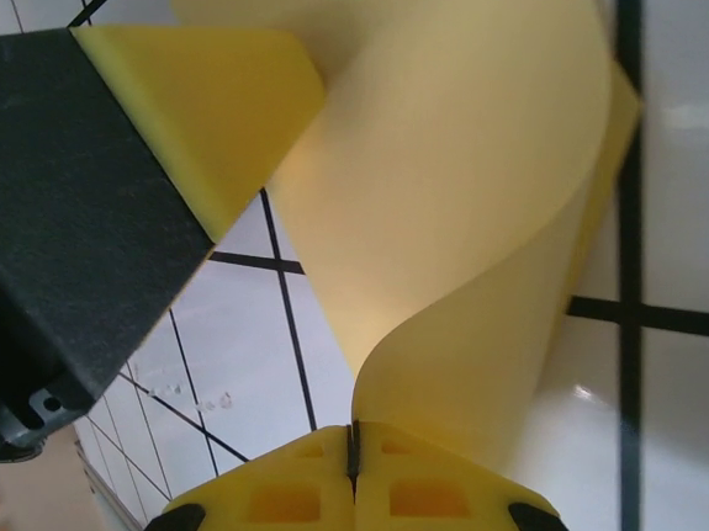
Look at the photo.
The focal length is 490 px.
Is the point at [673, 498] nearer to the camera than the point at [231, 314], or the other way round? The point at [673, 498]
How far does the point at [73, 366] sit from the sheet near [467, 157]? Approx. 8.0 cm
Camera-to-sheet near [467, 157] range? Approx. 9.5 cm
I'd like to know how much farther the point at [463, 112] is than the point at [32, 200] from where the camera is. Approx. 2.2 cm
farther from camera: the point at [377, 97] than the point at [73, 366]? Yes
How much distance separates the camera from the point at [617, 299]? Approx. 8.3 cm
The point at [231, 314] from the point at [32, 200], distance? Approx. 12.0 cm
